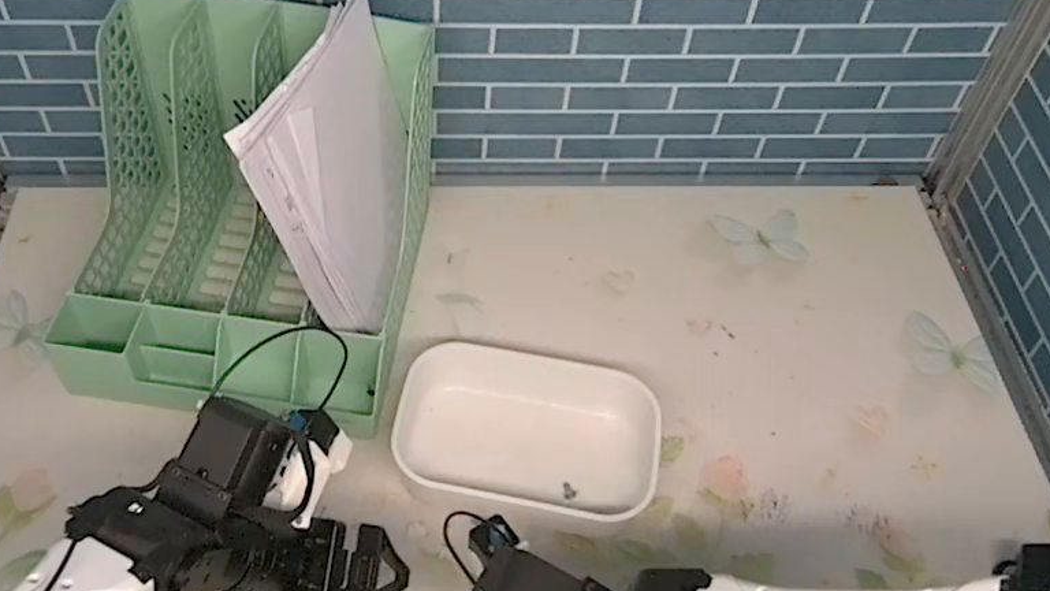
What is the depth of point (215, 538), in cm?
64.5
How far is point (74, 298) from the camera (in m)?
1.014
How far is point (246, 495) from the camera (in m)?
0.672
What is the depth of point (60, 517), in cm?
95.2
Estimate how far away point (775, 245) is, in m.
1.179
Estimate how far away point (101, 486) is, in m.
0.971
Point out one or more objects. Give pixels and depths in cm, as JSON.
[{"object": "white paper stack", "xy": [324, 156], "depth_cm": 92.7}]
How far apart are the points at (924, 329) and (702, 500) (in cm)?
34.9
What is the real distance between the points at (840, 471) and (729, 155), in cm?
42.5
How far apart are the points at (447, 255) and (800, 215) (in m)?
0.432
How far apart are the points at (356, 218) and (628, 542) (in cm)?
40.0
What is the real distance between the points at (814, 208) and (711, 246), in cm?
14.7
